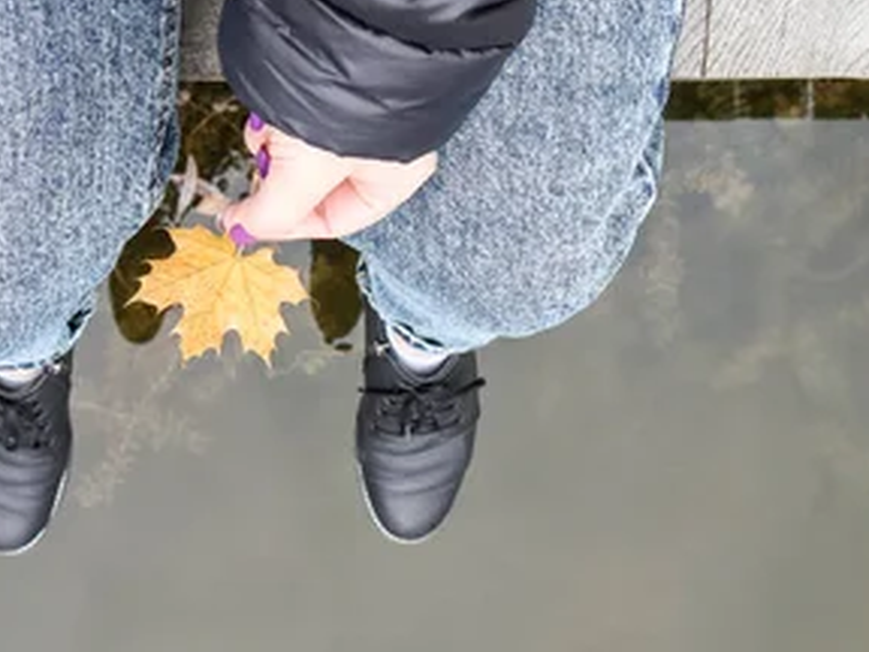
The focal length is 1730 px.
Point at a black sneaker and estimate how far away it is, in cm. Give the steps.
Location: (414, 436)
Endpoints: (372, 309), (411, 541)
Size in the image = sqrt((411 - 372)^2 + (541 - 309)^2) = 235 px
True size ≈ 18.5 cm
Depth = focal length * true size / size in the image = 1730 * 18.5 / 235 = 136.2 cm
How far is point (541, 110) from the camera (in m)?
0.98
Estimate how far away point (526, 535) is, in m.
1.48
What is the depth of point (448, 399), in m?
1.34
